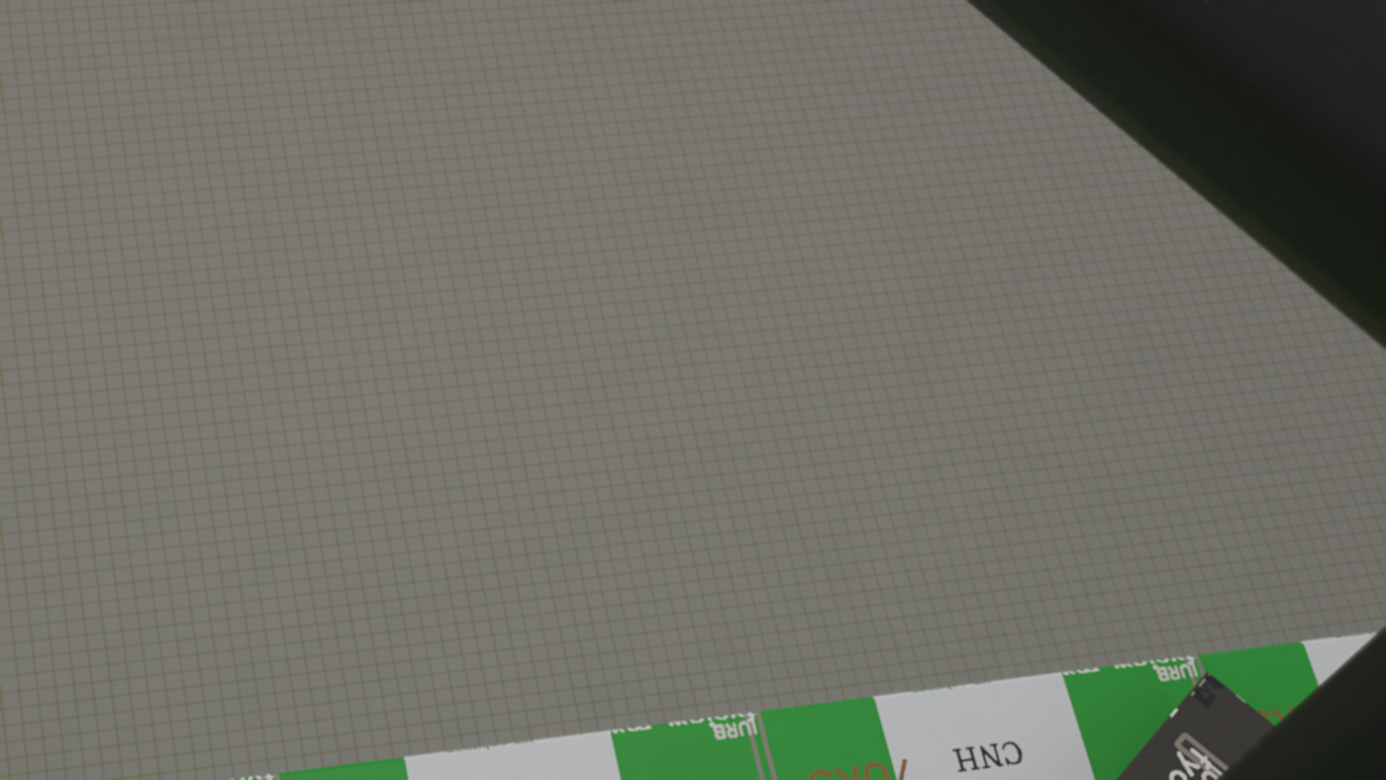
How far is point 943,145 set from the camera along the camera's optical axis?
2195 millimetres

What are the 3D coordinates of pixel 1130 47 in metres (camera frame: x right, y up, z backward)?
(0.042, 0.033, -0.271)

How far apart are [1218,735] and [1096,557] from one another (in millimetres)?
1144

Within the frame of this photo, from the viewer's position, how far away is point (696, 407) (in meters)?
2.025

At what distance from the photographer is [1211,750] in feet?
2.888

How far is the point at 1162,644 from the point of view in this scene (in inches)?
78.47

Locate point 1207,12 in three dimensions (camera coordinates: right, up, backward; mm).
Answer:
(47, 35, -257)

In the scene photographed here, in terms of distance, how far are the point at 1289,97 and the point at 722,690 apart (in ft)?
5.515

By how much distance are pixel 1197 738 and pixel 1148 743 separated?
0.054ft

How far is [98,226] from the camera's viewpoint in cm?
201.2

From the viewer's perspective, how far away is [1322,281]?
252 millimetres

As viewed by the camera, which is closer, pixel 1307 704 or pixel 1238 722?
pixel 1307 704

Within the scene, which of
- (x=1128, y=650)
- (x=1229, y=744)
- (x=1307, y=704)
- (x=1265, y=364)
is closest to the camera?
(x=1307, y=704)

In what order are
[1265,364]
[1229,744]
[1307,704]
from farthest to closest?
[1265,364]
[1229,744]
[1307,704]

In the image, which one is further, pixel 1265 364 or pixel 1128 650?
pixel 1265 364

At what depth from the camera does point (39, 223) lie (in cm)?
200.4

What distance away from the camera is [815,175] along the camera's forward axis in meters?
2.156

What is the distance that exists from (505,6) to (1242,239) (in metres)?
0.607

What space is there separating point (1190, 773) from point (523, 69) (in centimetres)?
136.4

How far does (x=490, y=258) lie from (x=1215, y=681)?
4.011 ft

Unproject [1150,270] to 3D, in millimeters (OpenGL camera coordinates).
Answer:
(355, 92, -2168)

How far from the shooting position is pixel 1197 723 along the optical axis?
2.903 ft
